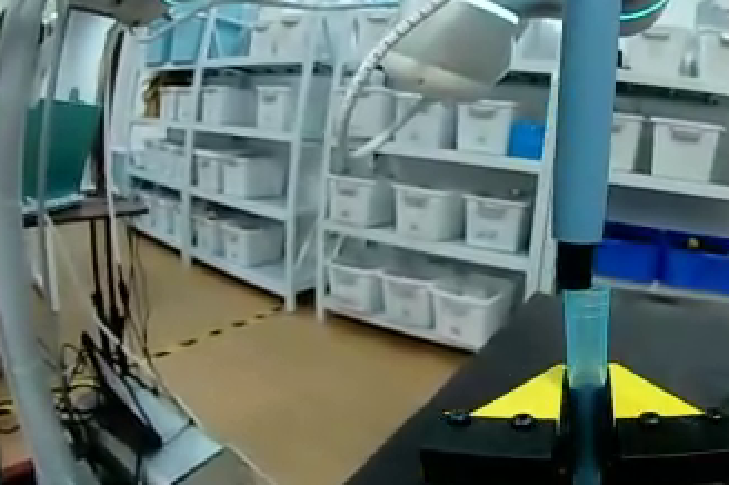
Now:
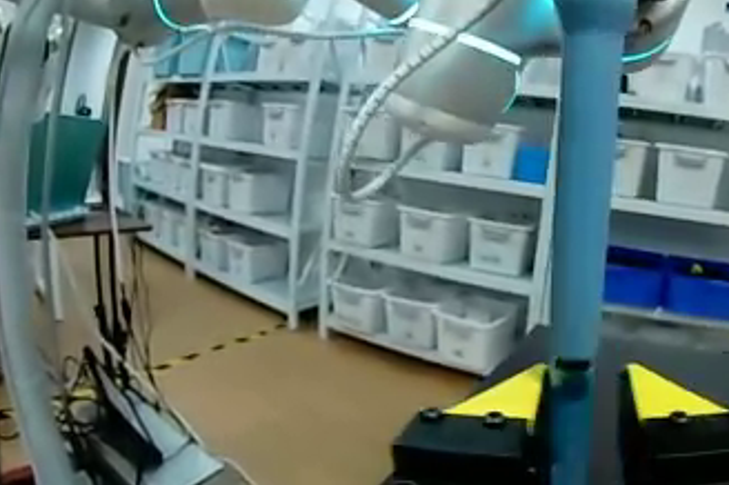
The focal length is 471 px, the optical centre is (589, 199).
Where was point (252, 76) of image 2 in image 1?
[245, 60]
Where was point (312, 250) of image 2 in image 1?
[308, 232]
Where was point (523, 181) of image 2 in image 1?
[519, 157]
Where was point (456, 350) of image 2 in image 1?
[453, 327]
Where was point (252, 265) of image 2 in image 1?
[248, 250]
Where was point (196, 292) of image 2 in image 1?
[193, 279]
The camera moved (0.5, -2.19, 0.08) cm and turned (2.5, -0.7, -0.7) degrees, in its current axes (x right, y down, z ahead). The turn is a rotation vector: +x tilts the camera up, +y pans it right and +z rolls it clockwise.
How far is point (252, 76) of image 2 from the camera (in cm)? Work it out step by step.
Same point in image 1: (245, 60)
Lens distortion: too large to triangulate
Depth ≈ 224.2 cm
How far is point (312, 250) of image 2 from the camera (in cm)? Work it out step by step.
Same point in image 1: (308, 232)
Lens distortion: too large to triangulate
Depth ≈ 234.3 cm
